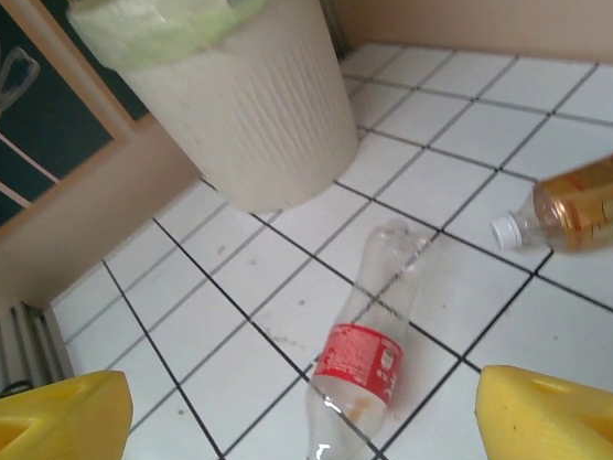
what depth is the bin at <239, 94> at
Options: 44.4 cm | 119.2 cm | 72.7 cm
44.4 cm
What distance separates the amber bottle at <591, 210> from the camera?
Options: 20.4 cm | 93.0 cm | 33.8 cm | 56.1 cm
33.8 cm
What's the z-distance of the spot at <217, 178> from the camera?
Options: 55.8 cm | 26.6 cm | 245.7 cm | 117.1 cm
55.8 cm
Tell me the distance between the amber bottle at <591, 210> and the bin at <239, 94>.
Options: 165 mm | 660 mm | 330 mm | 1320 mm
330 mm
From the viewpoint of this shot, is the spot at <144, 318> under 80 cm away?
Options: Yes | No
Yes
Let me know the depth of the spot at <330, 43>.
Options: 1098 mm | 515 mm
515 mm
